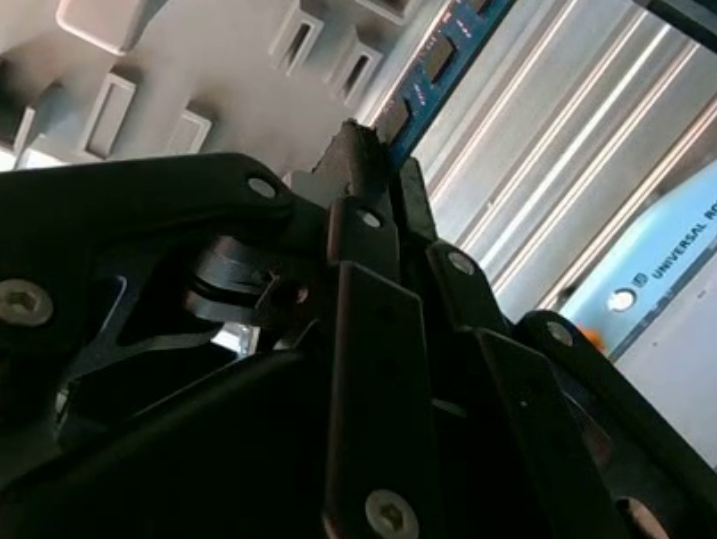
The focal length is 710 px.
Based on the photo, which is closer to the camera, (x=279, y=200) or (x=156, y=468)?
(x=156, y=468)

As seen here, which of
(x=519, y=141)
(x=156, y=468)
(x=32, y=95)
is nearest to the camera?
(x=156, y=468)

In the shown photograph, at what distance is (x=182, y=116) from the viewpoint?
1.316 feet

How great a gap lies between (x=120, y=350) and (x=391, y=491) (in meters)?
0.046

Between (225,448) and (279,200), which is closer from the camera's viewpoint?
(225,448)

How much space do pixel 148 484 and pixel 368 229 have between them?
0.230ft

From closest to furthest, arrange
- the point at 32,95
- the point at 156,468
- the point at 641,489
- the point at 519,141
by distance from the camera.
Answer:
the point at 156,468 < the point at 641,489 < the point at 32,95 < the point at 519,141

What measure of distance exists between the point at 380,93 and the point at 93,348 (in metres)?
0.346

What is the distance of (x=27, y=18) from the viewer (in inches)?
14.78

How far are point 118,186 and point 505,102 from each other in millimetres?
359

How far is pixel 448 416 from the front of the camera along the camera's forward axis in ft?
0.317

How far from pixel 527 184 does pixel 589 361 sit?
0.346m

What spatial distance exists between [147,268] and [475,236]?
1.287 ft

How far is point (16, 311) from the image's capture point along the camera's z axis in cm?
7.3

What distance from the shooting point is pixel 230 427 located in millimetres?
76

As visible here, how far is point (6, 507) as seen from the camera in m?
0.059

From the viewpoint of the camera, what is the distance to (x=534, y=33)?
401 millimetres

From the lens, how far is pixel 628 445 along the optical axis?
0.109 meters

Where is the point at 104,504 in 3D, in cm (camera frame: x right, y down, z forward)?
(-2.3, 2.1, 6.3)

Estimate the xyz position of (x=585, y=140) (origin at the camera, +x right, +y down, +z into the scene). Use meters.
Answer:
(0.141, -0.080, 0.441)

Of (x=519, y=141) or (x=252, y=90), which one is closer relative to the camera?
(x=252, y=90)

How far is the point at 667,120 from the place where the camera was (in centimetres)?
43.5

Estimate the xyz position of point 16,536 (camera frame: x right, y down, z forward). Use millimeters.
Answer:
(-28, 22, 57)
